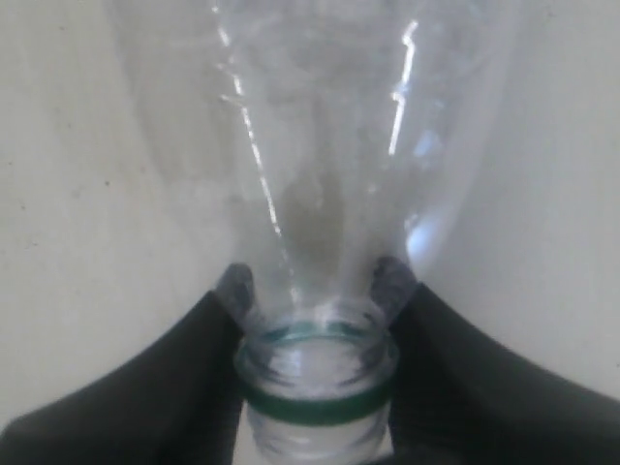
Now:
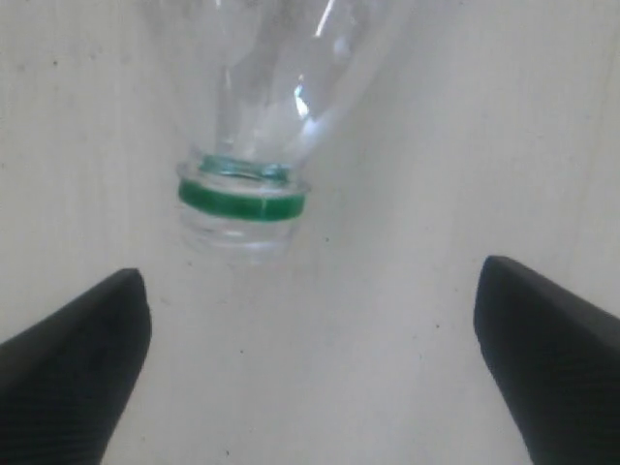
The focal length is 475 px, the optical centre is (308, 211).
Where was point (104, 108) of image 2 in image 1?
[138, 210]
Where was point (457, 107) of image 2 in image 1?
[562, 120]
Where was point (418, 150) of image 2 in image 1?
[519, 186]
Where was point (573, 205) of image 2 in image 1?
out of view
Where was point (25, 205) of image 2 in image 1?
[82, 327]
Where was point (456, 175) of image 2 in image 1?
[580, 208]
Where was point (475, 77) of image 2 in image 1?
[578, 78]
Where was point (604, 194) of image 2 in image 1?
out of view
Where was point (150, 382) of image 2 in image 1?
out of view
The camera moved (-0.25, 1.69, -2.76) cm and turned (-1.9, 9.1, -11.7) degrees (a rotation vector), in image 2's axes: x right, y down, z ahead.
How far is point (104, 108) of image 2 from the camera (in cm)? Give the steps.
Same point in image 1: (138, 210)
Lens distortion: small
With the camera's turn undone = (138, 210) rotated by (1.9, -9.1, 11.7) degrees = (53, 149)
Parallax in x = 53 - 104 = -51 px
Pixels from centre = 53 - 308 = -255 px
Depth = (focal length · move right - pixels from centre · move ahead) / parallax = (475 · (-0.25) - (-255) · (-2.76)) / (-51) = (-118.75 - 703.8) / (-51) = -822.55 / (-51) = 16.1 cm
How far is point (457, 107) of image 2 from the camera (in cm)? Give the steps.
Same point in image 1: (562, 120)
Lens distortion: small
With the camera's turn undone = (562, 120) rotated by (1.9, -9.1, 11.7) degrees = (487, 153)
Parallax in y = 153 - 107 = 46 px
Pixels from centre = 153 - 211 = -58 px
Depth = (focal length · move down - pixels from centre · move ahead) / parallax = (475 · 1.69 - (-58) · (-2.76)) / 46 = (802.75 - 160.08) / 46 = 642.67 / 46 = 14.0 cm
